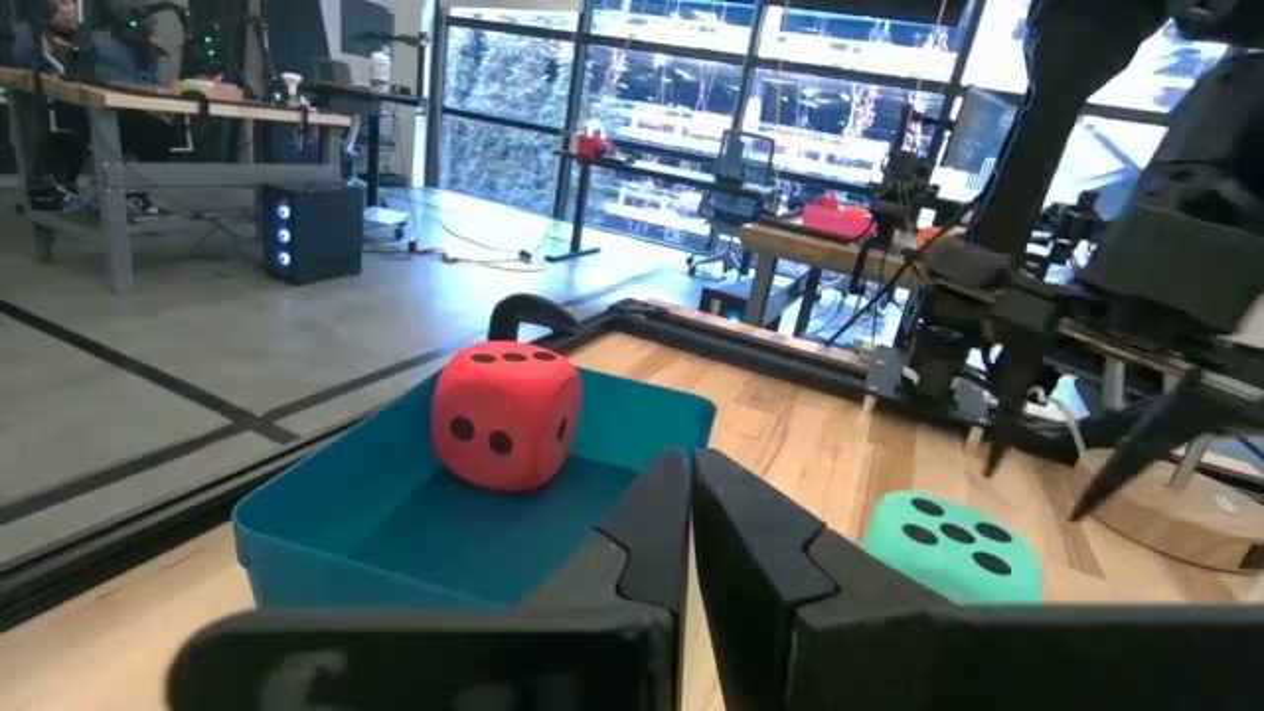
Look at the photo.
teleop here, will the red die seen at (508, 413) fit between the pads at 50 mm open?
A) No
B) Yes
A
Give me the range from the camera to the red die seen at (508, 413).
A) 397 mm
B) 590 mm
C) 180 mm
D) 267 mm
A
